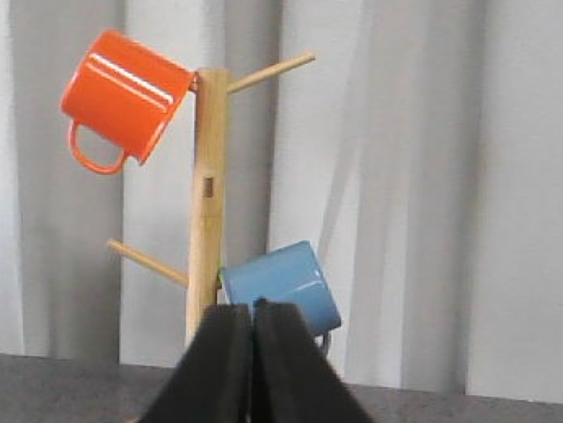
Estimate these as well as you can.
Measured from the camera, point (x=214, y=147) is 52.0 cm away.
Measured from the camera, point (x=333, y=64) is 65.3 cm away.
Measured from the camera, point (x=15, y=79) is 66.1 cm away.
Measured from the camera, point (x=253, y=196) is 72.3 cm away.
